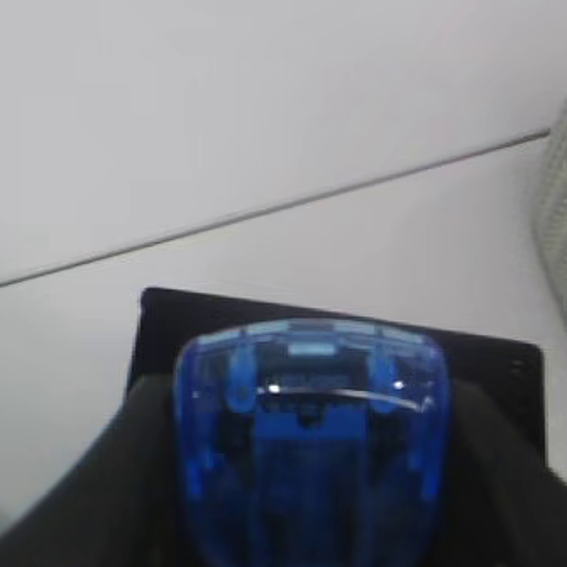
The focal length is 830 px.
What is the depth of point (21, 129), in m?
0.271
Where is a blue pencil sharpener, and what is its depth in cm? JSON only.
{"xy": [308, 462], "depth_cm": 10.0}
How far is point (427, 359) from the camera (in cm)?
10.3
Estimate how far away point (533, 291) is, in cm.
27.1
